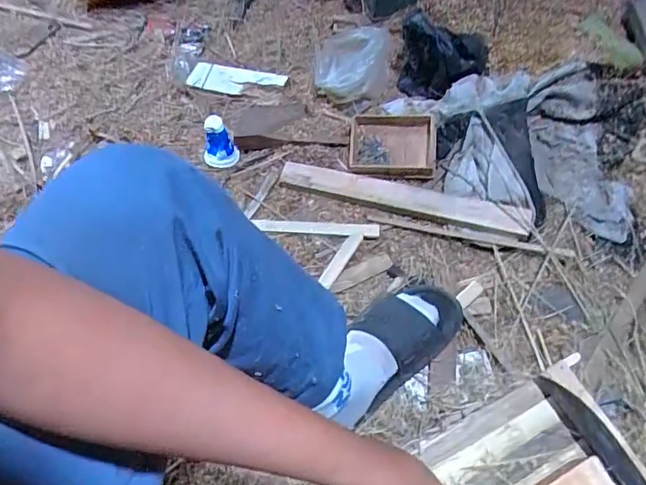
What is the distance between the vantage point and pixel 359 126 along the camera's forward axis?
97.8 cm

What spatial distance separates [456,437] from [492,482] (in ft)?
0.17

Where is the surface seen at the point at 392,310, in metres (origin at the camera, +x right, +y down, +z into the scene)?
(0.108, 0.105, 0.764)

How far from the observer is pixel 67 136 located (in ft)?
3.29

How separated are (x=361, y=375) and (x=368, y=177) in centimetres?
39.7

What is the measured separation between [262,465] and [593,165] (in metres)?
0.85

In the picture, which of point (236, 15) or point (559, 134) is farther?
point (236, 15)

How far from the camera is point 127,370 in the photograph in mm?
264

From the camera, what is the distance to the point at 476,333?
78.9cm

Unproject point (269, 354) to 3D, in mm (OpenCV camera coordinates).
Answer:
(-54, 112, 493)

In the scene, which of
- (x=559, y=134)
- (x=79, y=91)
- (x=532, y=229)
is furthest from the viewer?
(x=79, y=91)

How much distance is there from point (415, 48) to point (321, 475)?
90.3 centimetres

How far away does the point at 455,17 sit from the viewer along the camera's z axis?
1.07 metres

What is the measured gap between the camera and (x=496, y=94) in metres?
0.90

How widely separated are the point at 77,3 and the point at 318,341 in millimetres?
1092

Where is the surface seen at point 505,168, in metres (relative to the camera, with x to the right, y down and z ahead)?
(0.333, -0.136, 0.894)

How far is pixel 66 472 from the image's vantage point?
0.32 m

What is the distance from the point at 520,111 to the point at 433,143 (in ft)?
0.53

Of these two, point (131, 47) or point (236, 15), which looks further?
point (236, 15)

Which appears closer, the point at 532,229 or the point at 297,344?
the point at 297,344

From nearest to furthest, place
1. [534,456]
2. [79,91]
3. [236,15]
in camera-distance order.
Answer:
[534,456]
[79,91]
[236,15]

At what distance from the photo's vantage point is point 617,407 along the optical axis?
0.72m

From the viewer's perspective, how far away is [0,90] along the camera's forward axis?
107.7 cm
